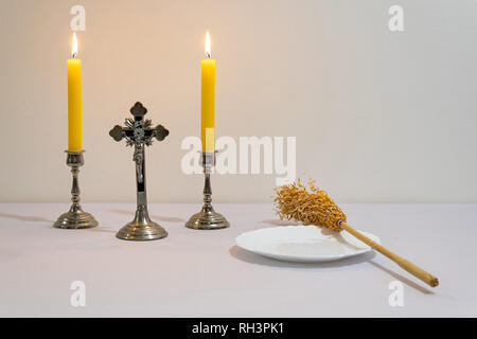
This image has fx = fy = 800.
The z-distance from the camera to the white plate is 104.9 cm.
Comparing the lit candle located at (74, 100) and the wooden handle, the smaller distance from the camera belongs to the wooden handle.
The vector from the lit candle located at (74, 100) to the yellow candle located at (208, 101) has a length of 19.7 cm.
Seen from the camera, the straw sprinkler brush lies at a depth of 107.1 cm.
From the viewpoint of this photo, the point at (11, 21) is 140.5 cm away.
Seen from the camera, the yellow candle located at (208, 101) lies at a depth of 115.4 cm.
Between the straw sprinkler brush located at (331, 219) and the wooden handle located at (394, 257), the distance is 16.1 cm.
